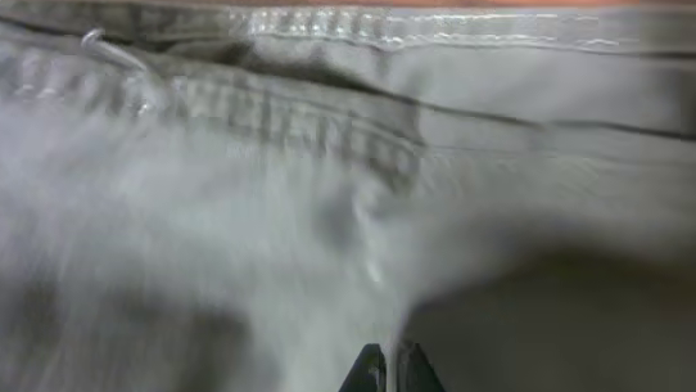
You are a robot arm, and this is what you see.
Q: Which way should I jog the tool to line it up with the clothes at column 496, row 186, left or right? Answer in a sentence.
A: To reach the clothes at column 496, row 186, the hand has to go right.
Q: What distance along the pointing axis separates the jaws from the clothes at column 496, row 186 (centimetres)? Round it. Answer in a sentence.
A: The remaining forward travel before the fingers are even with the clothes at column 496, row 186 is 5 centimetres.
